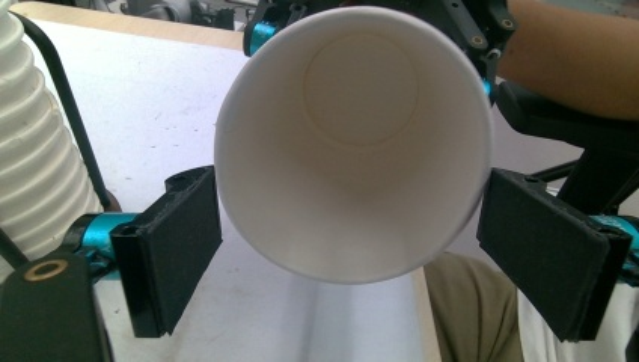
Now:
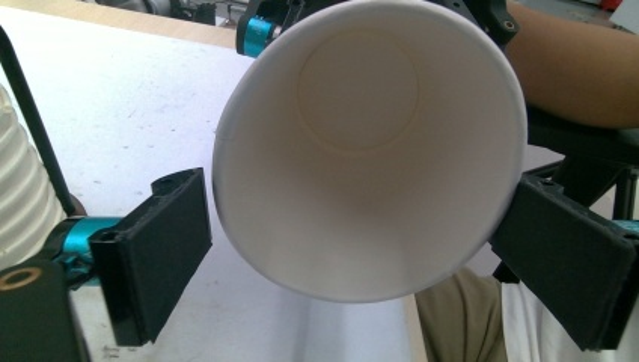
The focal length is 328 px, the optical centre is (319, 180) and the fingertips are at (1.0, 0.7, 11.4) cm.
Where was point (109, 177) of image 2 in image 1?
[139, 174]
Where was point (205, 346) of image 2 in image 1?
[228, 326]
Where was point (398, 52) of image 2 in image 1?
[400, 50]
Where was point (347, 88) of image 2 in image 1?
[354, 85]
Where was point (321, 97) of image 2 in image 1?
[330, 94]
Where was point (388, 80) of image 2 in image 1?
[391, 77]
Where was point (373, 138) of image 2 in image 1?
[379, 131]
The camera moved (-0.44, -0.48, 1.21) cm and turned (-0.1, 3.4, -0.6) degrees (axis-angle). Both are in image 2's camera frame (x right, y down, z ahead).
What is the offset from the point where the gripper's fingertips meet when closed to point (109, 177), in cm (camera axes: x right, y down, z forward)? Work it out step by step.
Match in image 1: (139, 174)
Lens distortion: small
Corrected for the turn = (139, 174) rotated by (0.1, -3.4, 0.6) degrees = (113, 171)
Disparity in y = 171 - 177 = -6 px, too small to triangulate
Estimated depth ≈ 24.6 cm
Right of the camera ≈ -15.9 cm
Down from the camera ≈ -0.3 cm
From the fingertips = (right, down, depth) - fingertips = (-15.9, -0.3, 24.6) - (1.0, 0.7, 11.4) = (-16.9, -1.0, 13.2) cm
Between the fingers? no
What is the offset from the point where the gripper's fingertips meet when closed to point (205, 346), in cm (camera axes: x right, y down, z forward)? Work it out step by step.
Match in image 1: (228, 326)
Lens distortion: small
Corrected for the turn = (228, 326) rotated by (0.1, -3.4, 0.6) degrees = (205, 327)
Disparity in y = 327 - 346 = -19 px
Pixels from centre = 327 - 180 = 147 px
Depth = (focal length × move down - pixels from centre × move ahead) / disparity = (328 × (-0.48) - 147 × 1.21) / (-19) = (-157.44 - 177.87) / (-19) = -335.31 / (-19) = 17.6 cm
Right of the camera = (x - centre x) × depth / focal length = (205 - 319) × 17.6 / 328 = -6.1 cm
Down from the camera = (y - centre y) × depth / focal length = (346 - 180) × 17.6 / 328 = 8.9 cm
From the fingertips = (right, down, depth) - fingertips = (-6.1, 8.9, 17.6) - (1.0, 0.7, 11.4) = (-7.1, 8.2, 6.2) cm
Between the fingers? no
